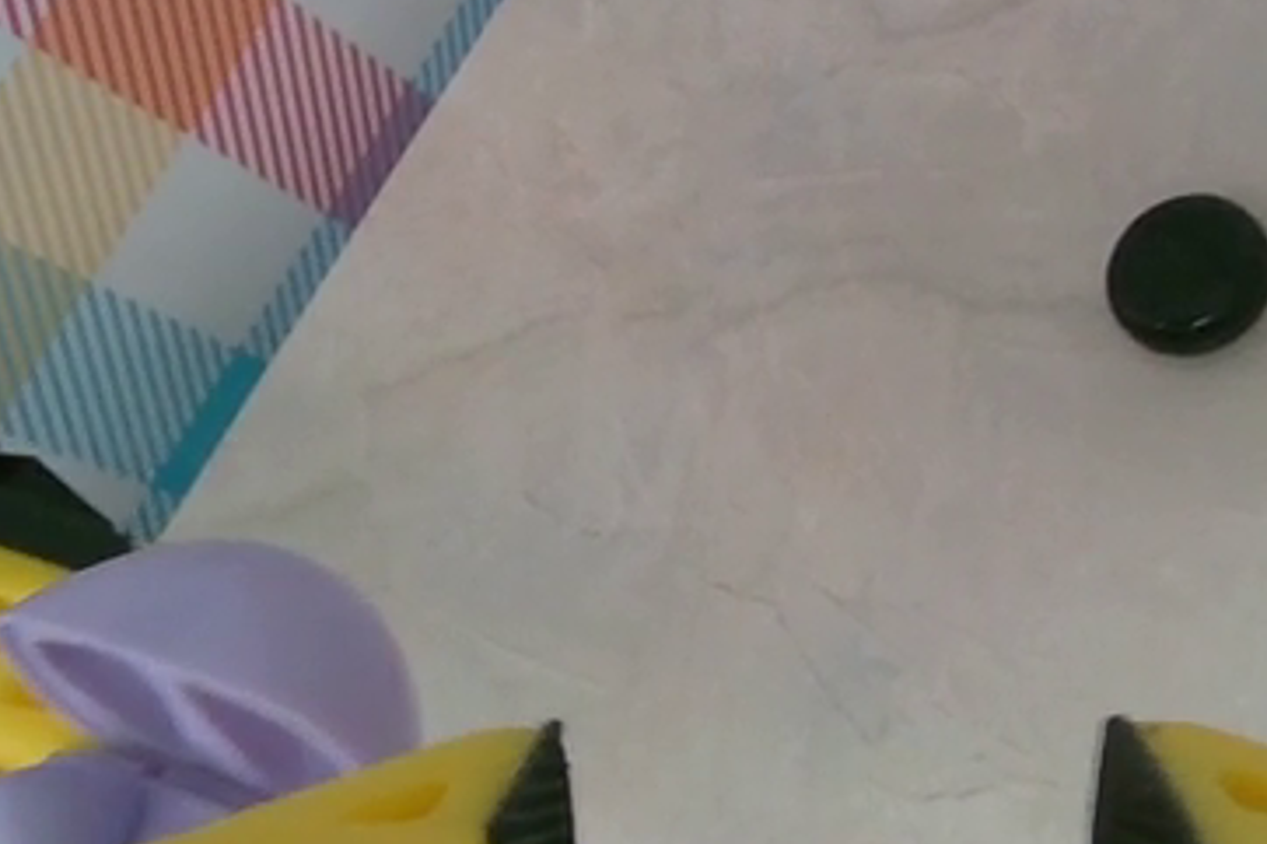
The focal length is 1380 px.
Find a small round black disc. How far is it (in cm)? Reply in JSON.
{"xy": [1195, 264], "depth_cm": 39.3}
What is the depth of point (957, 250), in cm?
47.1
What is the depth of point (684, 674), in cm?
45.8
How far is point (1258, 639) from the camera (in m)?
0.355
